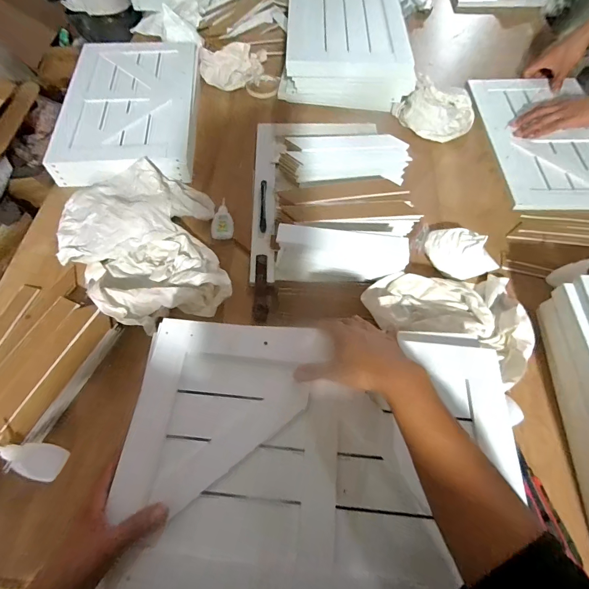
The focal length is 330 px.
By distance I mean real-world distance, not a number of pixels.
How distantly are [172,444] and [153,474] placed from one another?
32 mm

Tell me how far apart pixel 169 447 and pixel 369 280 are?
0.383 meters

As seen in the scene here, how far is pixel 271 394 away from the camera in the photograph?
0.379m

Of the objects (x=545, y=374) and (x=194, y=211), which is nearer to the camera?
(x=545, y=374)

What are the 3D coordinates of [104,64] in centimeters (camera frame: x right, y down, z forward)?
(-45.2, -54.8, 77.7)

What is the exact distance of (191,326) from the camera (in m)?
0.414

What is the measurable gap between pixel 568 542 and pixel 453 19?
130.1 centimetres

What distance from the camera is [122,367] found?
0.512 m

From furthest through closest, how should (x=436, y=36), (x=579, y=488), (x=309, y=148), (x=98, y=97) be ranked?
(x=436, y=36)
(x=98, y=97)
(x=309, y=148)
(x=579, y=488)

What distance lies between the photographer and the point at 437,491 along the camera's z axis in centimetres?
25.8

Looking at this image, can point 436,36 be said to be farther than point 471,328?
Yes

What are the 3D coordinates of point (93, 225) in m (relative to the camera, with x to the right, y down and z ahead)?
(-0.345, -0.119, 0.561)

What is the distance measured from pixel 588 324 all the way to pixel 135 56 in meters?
1.063

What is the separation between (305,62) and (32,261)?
0.679 m

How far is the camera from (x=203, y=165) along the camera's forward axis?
2.391 feet

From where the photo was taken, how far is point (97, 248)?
53.9 cm

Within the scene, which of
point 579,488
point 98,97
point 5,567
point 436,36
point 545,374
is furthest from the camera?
point 436,36

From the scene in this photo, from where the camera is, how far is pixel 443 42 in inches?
37.28

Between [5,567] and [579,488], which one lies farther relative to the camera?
[579,488]

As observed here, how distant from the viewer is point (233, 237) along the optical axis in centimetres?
62.7

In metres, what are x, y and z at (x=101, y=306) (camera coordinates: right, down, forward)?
(-0.296, 0.018, 0.501)

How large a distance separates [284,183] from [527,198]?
1.628 ft

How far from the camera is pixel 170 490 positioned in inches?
13.08
